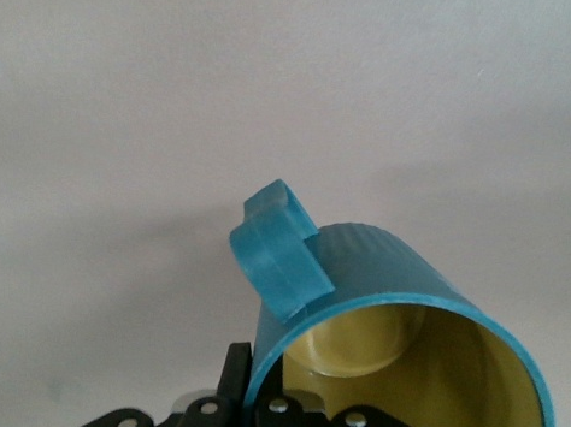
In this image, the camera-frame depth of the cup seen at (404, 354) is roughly 8 in.
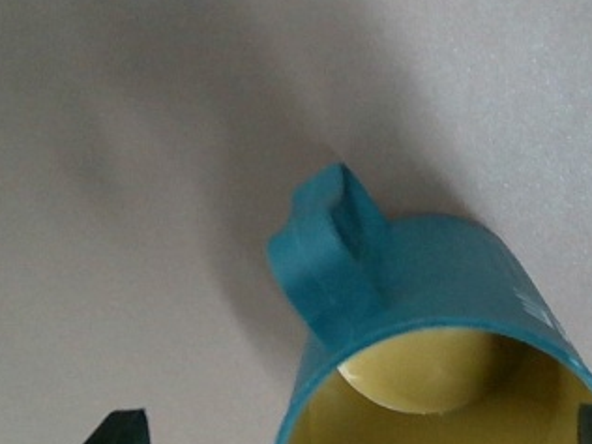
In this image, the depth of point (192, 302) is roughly 10 in.
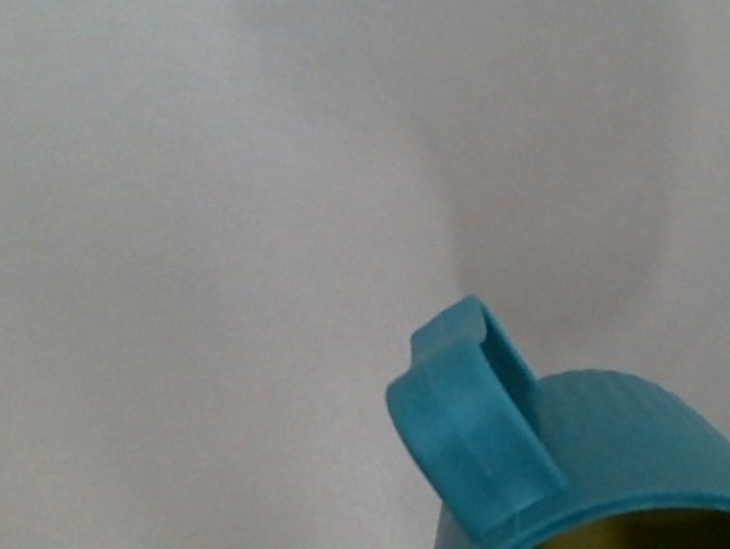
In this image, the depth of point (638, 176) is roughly 11 in.
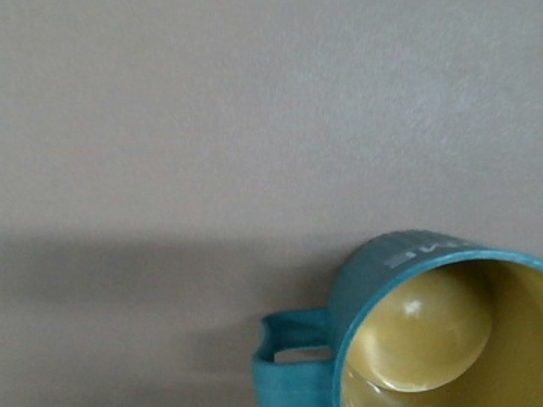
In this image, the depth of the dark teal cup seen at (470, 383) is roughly 9 in.
